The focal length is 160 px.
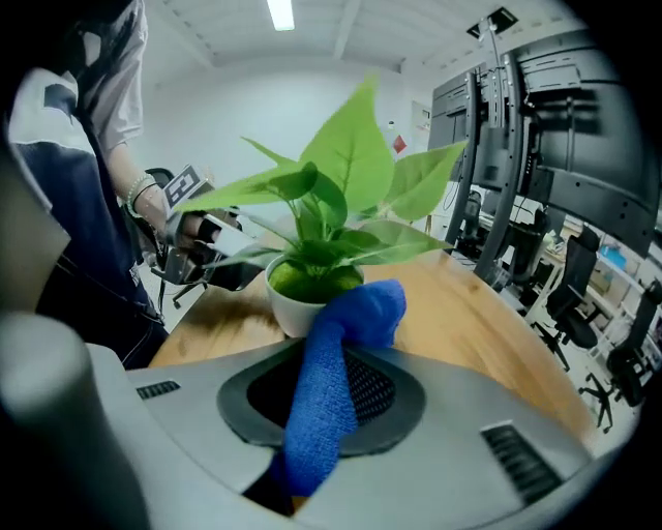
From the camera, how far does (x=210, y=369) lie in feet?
0.182

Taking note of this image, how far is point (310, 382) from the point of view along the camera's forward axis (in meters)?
0.069

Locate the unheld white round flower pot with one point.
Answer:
(287, 307)

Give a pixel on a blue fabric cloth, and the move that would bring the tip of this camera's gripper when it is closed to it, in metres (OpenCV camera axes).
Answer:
(347, 322), offset (0.019, -0.013, -0.002)

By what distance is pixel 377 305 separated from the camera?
112mm

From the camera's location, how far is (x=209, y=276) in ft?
0.640

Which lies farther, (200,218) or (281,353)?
(200,218)

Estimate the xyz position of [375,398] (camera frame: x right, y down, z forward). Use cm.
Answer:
(2.3, 6.6, 6.1)

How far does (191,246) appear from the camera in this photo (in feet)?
0.542

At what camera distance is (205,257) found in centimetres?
18.5

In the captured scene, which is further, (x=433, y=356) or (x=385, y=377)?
(x=433, y=356)

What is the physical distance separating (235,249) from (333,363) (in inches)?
5.92

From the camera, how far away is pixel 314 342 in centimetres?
9.2

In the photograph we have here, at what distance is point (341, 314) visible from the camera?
106mm

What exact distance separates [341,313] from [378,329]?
3.2 cm

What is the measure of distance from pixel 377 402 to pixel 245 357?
0.072 meters

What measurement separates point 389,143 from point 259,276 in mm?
1794

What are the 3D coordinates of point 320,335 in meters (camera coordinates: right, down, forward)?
(-0.006, 0.046, 0.095)

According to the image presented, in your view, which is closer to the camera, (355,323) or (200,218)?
(355,323)
